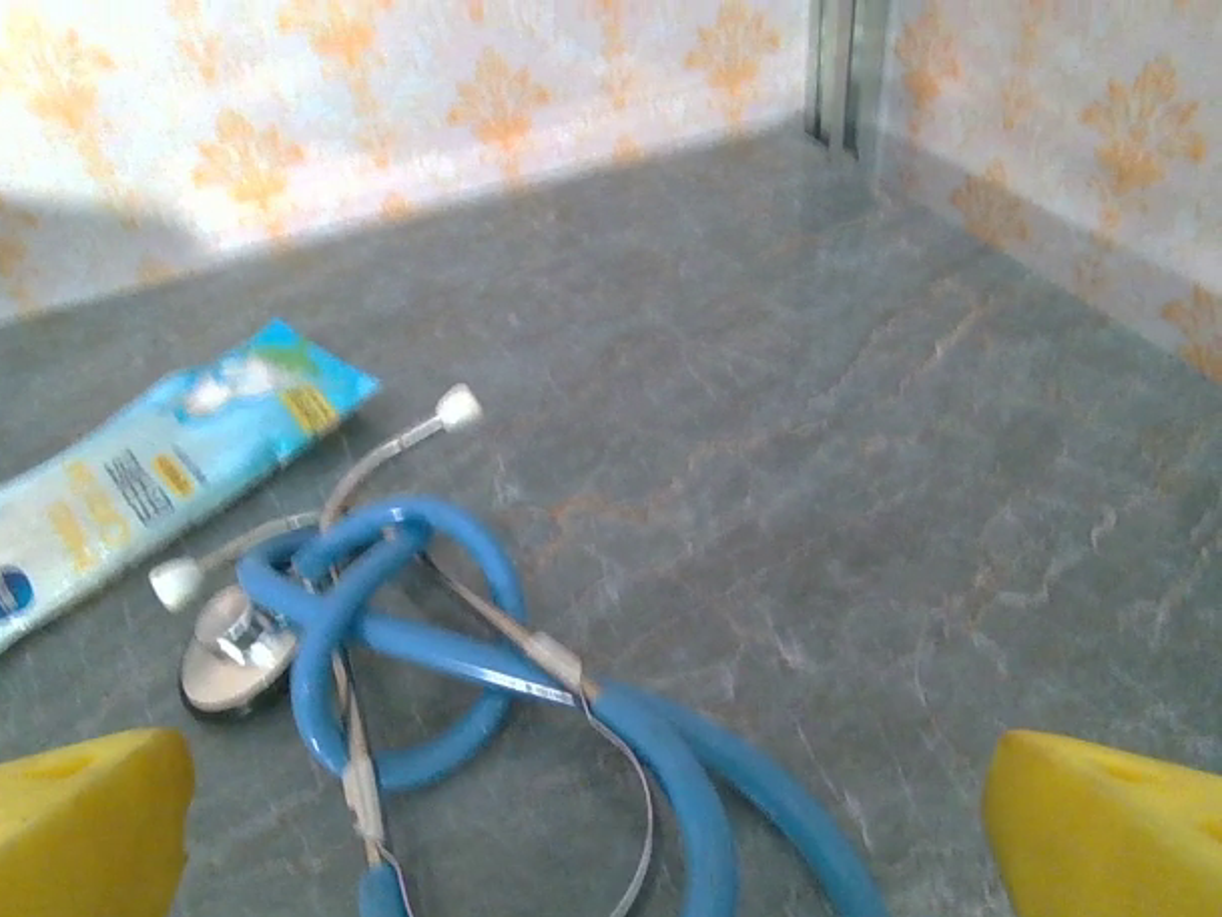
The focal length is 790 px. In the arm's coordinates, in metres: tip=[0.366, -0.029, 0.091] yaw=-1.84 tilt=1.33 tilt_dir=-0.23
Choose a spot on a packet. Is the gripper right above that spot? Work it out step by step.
Packet: at (129, 492)
Where the gripper would land: below the picture
Offset right in the picture ≈ -0.160 m
Offset up in the picture ≈ 0.140 m
Picture right, in the arm's axes = (cos(yaw), sin(yaw)) = (cos(-1.84), sin(-1.84)) = (-0.266, -0.964)
Picture up, in the arm's axes = (-sin(yaw), cos(yaw)) = (0.964, -0.266)
Move = offset right × picture right + offset up × picture up = -0.160 × (-0.266, -0.964) + 0.140 × (0.964, -0.266) = (0.178, 0.117) m
Goal = tip + move = (0.366, -0.029) + (0.178, 0.117) = (0.544, 0.088) m
Distance to move = √(0.178² + 0.117²) = 0.213 m
Lined up (within 0.02 m)? 0.213 ≥ 0.02, so no
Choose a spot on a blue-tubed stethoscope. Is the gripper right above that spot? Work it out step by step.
Blue-tubed stethoscope: at (440, 643)
Where the gripper would land: below the picture
Offset right in the picture ≈ -0.043 m
Offset up in the picture ≈ 0.064 m
Picture right, in the arm's axes = (cos(yaw), sin(yaw)) = (cos(-1.84), sin(-1.84)) = (-0.266, -0.964)
Picture up, in the arm's axes = (-sin(yaw), cos(yaw)) = (0.964, -0.266)
Move = offset right × picture right + offset up × picture up = -0.043 × (-0.266, -0.964) + 0.064 × (0.964, -0.266) = (0.073, 0.024) m
Goal = tip + move = (0.366, -0.029) + (0.073, 0.024) = (0.439, -0.005) m
Distance to move = √(0.073² + 0.024²) = 0.077 m
Lined up (within 0.02 m)? 0.077 ≥ 0.02, so no
